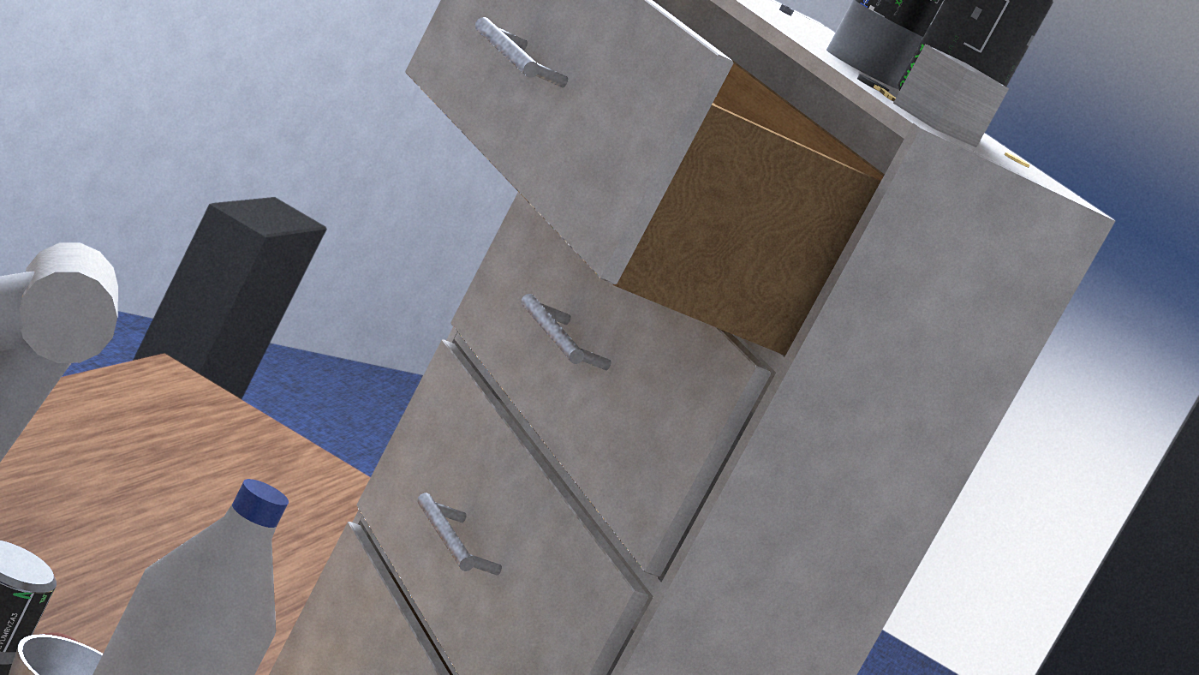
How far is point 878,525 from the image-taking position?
5.581ft

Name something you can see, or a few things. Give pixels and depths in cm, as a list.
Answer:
- key (876, 86): 170.8 cm

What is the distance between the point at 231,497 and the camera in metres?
2.51

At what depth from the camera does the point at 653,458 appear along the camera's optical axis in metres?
1.71

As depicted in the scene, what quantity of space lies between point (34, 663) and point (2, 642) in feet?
0.14

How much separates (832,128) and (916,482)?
39.2 centimetres

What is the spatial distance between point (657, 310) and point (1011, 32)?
29.9cm

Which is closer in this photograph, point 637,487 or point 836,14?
point 637,487

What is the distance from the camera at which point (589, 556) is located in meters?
1.74

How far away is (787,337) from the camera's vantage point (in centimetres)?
164.2

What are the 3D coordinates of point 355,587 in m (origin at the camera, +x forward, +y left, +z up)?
(2.019, 0.188, -0.193)

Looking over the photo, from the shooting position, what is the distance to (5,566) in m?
1.77

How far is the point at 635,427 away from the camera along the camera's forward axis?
1741 mm

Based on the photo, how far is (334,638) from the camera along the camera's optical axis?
6.629 feet

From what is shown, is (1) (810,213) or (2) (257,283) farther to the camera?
(2) (257,283)

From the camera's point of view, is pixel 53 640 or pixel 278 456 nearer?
pixel 53 640

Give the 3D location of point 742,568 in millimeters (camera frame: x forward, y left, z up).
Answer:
(1677, -92, -148)

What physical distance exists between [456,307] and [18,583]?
15.000 ft
